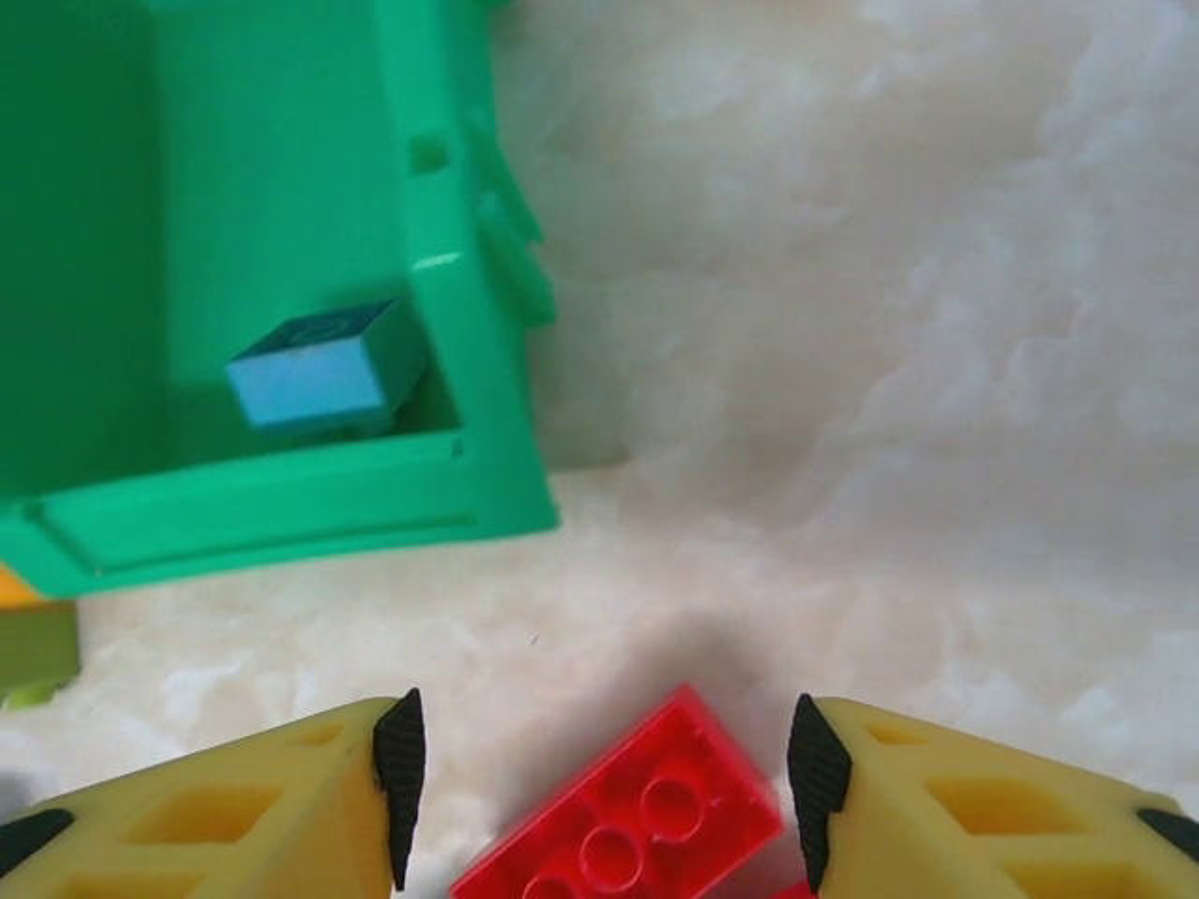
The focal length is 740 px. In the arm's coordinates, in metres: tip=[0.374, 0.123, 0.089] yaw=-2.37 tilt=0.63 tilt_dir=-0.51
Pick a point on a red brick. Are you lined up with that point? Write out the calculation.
Red brick: pixel (626, 826)
Spot straight below the gripper: (673, 659)
Offset right in the image ~ -0.008 m
Offset up in the image ~ -0.031 m
Image right, in the arm's axes = (cos(yaw), sin(yaw)) = (cos(-2.37), sin(-2.37)) = (-0.717, -0.697)
Image up, in the arm's axes = (-sin(yaw), cos(yaw)) = (0.697, -0.717)
Move = offset right * image right + offset up * image up = -0.008 * (-0.717, -0.697) + (-0.031) * (0.697, -0.717) = (-0.016, 0.028) m
New position = tip + move = (0.374, 0.123) + (-0.016, 0.028) = (0.358, 0.151) m
Distance to move = sqrt((-0.016)**2 + 0.028**2) = 0.032 m
Lined up (within 0.02 m)? 0.032 >= 0.02, so no
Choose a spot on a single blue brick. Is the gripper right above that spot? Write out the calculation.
Single blue brick: pixel (330, 366)
Spot straight below the gripper: (673, 659)
Offset right in the image ~ -0.067 m
Offset up in the image ~ 0.063 m
Image right, in the arm's axes = (cos(yaw), sin(yaw)) = (cos(-2.37), sin(-2.37)) = (-0.717, -0.697)
Image up, in the arm's axes = (-sin(yaw), cos(yaw)) = (0.697, -0.717)
Move = offset right * image right + offset up * image up = -0.067 * (-0.717, -0.697) + 0.063 * (0.697, -0.717) = (0.092, 0.002) m
New position = tip + move = (0.374, 0.123) + (0.092, 0.002) = (0.466, 0.125) m
Distance to move = sqrt(0.092**2 + 0.002**2) = 0.092 m
Lined up (within 0.02 m)? 0.092 >= 0.02, so no
